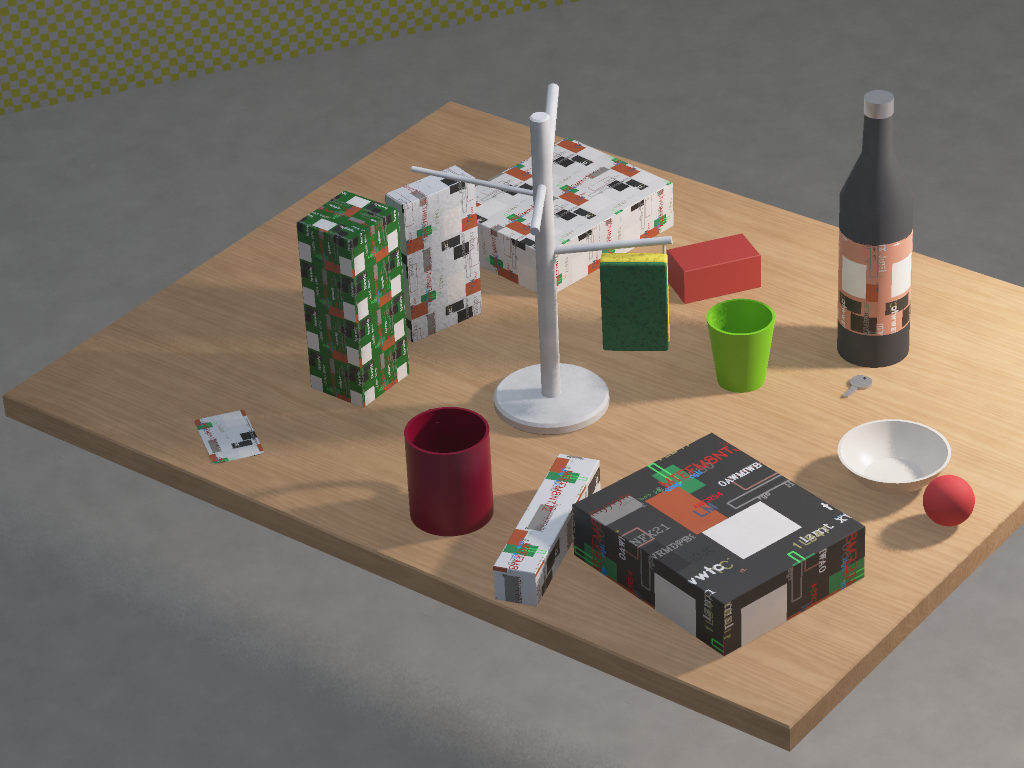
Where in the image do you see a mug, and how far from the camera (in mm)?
(449, 471), 3140 mm

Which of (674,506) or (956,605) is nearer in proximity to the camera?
(674,506)

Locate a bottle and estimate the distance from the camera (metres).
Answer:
(875, 247), 3.322 metres

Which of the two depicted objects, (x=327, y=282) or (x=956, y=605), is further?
(x=956, y=605)

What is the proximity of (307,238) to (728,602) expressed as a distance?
0.629 m

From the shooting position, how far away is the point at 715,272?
3515 mm

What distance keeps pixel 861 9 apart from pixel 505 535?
9.563 feet

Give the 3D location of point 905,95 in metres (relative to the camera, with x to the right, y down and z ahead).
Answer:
(0.682, -0.500, 5.620)

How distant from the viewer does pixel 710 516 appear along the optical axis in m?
3.088

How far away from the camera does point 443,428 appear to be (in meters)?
3.209

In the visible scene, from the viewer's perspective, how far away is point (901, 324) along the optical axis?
3386 millimetres

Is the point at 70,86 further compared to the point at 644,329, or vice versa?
the point at 70,86

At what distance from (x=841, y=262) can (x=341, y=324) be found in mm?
522

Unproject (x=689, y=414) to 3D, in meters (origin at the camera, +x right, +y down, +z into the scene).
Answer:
(0.183, 0.031, 3.344)

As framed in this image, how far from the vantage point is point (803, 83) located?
567.2 centimetres

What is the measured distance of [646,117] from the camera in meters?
5.593

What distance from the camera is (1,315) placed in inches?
202.23

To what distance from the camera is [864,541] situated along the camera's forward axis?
10.086 feet

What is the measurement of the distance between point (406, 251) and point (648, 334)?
11.64 inches
